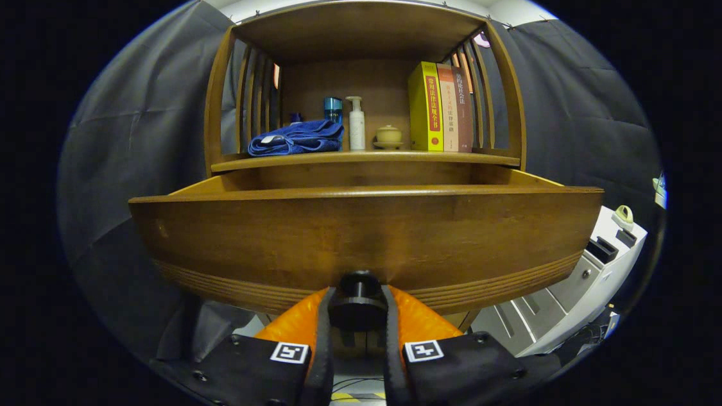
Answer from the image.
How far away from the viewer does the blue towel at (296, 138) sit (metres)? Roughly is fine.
Estimated at 0.38 m.
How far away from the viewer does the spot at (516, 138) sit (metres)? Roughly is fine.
Estimated at 0.28 m.
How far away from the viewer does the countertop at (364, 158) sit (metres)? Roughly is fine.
Estimated at 0.30 m.
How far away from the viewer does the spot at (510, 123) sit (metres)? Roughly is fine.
Estimated at 0.28 m.
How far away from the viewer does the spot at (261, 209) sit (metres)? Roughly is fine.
Estimated at 0.14 m.
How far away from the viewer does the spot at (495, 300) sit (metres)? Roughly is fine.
Estimated at 0.16 m.
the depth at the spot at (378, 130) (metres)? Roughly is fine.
It's about 0.56 m away.
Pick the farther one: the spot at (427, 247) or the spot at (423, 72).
The spot at (423, 72).
